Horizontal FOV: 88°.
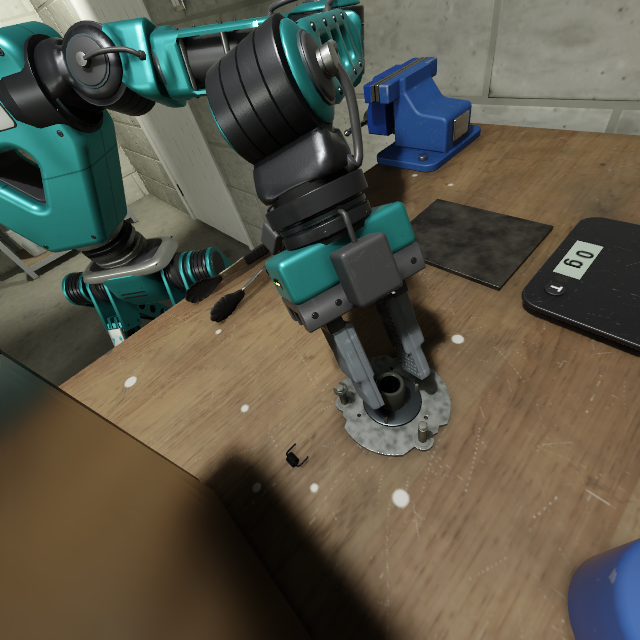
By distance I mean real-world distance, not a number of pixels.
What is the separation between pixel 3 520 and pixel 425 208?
52.8 centimetres

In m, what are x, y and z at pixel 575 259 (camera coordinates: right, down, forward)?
(0.266, -0.063, 0.343)

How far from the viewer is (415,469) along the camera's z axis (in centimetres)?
26.0

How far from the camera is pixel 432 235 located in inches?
17.37

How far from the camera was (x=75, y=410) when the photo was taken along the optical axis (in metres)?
0.15

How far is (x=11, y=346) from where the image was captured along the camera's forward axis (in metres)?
2.03

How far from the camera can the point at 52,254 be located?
2568 millimetres

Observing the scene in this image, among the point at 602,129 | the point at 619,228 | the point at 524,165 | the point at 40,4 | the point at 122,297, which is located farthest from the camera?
the point at 40,4

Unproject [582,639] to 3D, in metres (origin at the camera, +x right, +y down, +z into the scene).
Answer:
(0.138, 0.168, 0.173)

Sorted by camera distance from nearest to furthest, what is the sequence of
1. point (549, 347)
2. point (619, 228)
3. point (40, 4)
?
1. point (549, 347)
2. point (619, 228)
3. point (40, 4)

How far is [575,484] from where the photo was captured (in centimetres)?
23.1

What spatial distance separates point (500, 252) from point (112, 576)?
1.420 feet

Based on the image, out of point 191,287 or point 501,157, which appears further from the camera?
point 501,157

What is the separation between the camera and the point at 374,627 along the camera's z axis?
20.5cm

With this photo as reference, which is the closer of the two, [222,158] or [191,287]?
[191,287]

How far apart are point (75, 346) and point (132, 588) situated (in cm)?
225.5

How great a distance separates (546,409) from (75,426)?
1.038ft

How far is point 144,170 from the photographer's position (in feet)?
9.39

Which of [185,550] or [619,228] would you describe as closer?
[185,550]

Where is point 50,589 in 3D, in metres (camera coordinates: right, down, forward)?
(-0.056, 0.056, 0.069)

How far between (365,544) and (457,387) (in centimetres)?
14.9

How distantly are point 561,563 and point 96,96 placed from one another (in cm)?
67.2

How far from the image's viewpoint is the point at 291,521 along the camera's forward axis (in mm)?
254
